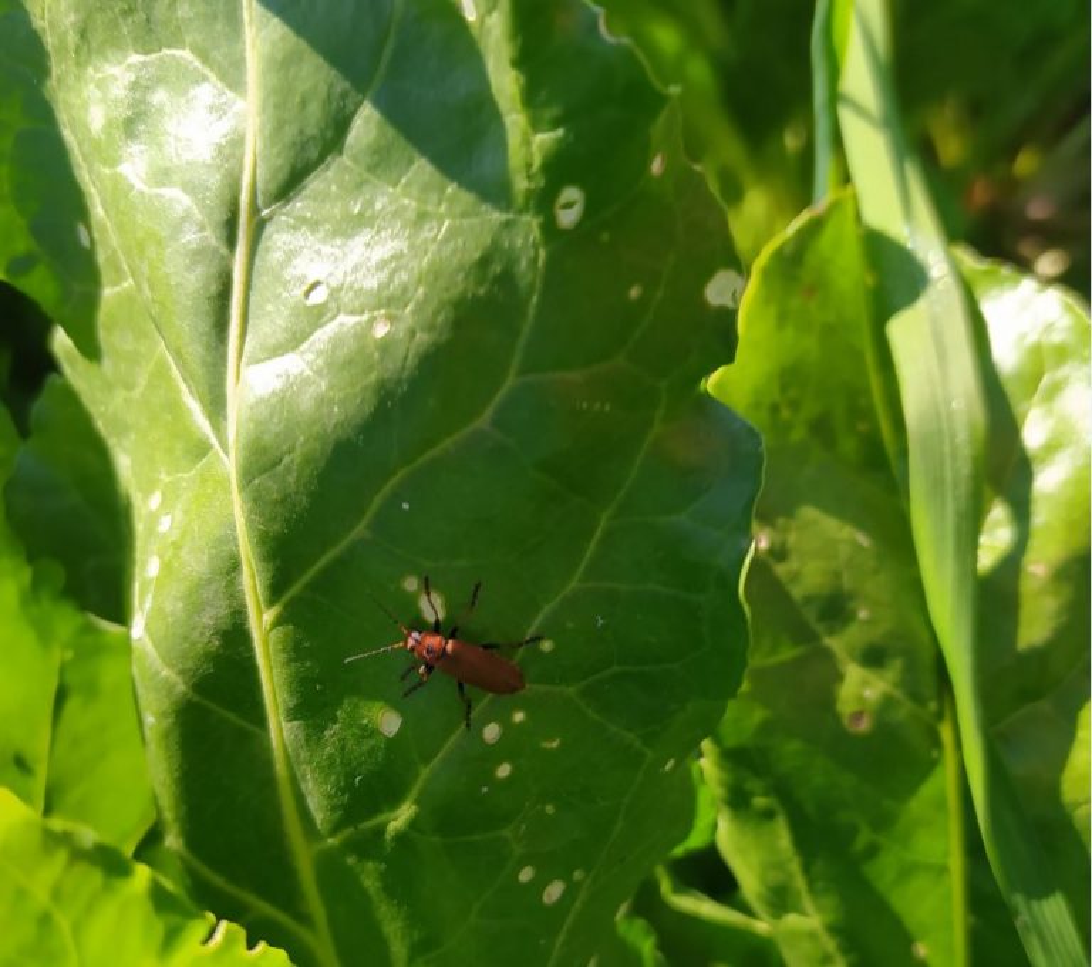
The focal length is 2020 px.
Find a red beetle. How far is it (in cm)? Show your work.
Location: (455, 656)
Edge pixels: (350, 656), (522, 677)
Apparent size = √((522 - 350)² + (677 - 656)²) = 173 px
True size ≈ 1.7 cm
Depth = focal length · true size / apparent size = 2020 · 1.7 / 173 = 19.8 cm
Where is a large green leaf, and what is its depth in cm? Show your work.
Location: (831, 639)
Edge pixels: (802, 218), (859, 957)
Apparent size = √((859 - 802)² + (957 - 218)²) = 741 px
True size ≈ 8.0 cm
Depth = focal length · true size / apparent size = 2020 · 8.0 / 741 = 21.8 cm
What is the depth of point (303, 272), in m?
0.194
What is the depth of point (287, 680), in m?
0.201
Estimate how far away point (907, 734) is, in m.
0.220
